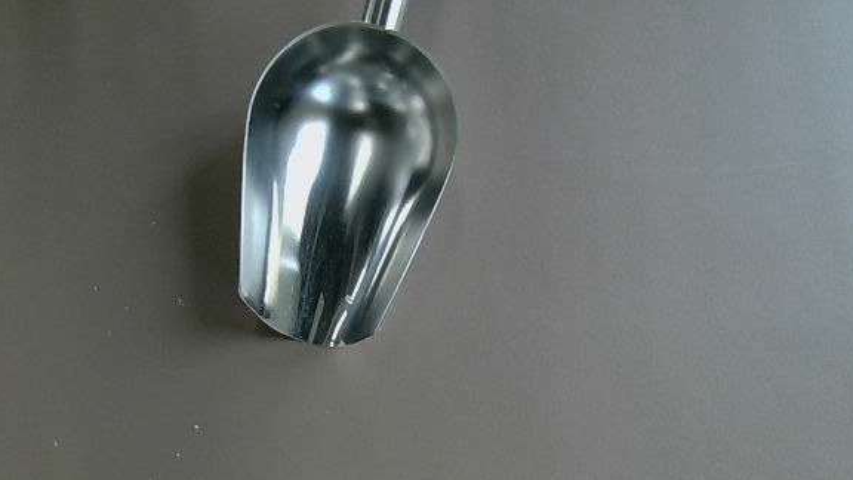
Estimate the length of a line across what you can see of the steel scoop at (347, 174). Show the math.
Physical span ≈ 14.8 cm
Edges: (334, 344), (359, 22)
Span in pixels = √((359 - 334)² + (344 - 22)²) = 323 px
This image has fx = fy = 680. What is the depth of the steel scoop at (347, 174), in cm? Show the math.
Depth = focal length × physical span / span in pixels = 680 × 14.8 / 323 = 31.2 cm
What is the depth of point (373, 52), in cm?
31.8
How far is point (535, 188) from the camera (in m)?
0.35
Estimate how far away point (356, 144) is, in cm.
33.3
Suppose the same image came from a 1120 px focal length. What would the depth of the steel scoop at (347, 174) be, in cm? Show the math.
Depth = focal length × physical span / span in pixels = 1120 × 14.8 / 323 = 51.3 cm
